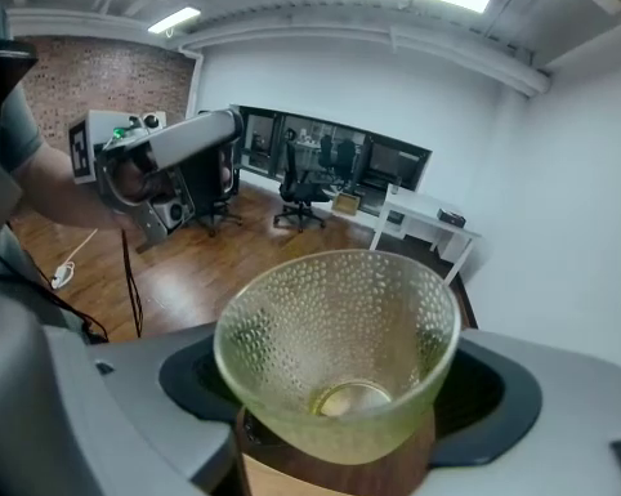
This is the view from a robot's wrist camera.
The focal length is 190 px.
[request] depth from camera for the spot at (197,293)
Report lengths in meters. A rough figure will do. Return JSON.
[reply] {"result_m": 1.3}
[request] distance from camera to the spot at (259,209)? Report lengths in meters. A rough figure will do. Return JSON.
[reply] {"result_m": 2.5}
[request] The spot at (255,138) vs the spot at (450,117), which is nearer the lens? Return JSON.
[reply] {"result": "spot at (450,117)"}
[request] How far away from the viewer does the spot at (455,134) sit? Report lengths in meters. A rough figure will do. Return JSON.
[reply] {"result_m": 1.6}
[request] Need depth of the spot at (449,181) from the camera. Report lengths in meters. A rough figure will do. Return JSON.
[reply] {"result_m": 1.8}
[request] How far into the scene is the spot at (357,71), counting from the camera? Report lengths in meters. A rough figure will do. Return JSON.
[reply] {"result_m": 1.7}
